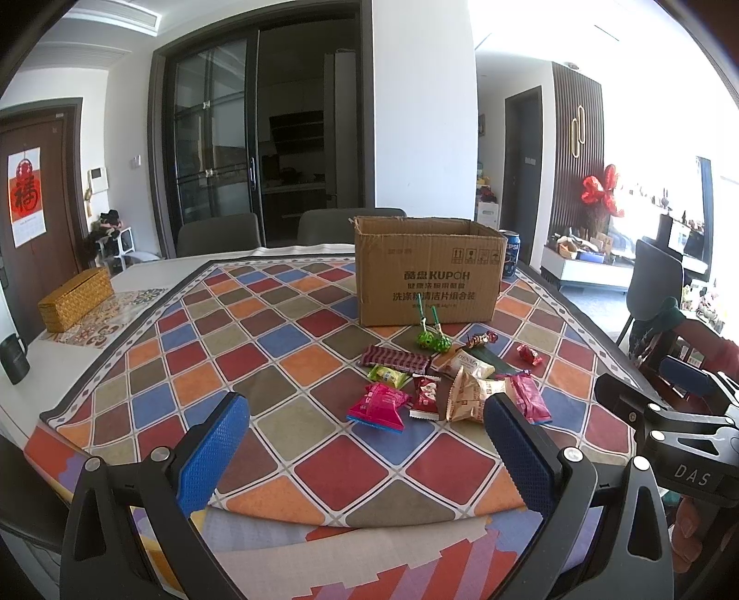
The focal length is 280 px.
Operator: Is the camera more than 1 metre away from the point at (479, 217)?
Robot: Yes.
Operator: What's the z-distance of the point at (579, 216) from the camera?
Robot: 2.10 metres.
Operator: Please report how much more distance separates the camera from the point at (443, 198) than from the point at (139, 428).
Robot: 1.25 metres.
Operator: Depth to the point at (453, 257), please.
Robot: 0.39 metres.
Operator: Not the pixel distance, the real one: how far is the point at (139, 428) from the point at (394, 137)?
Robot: 1.60 metres.
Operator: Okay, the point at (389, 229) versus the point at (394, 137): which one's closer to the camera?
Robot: The point at (389, 229).
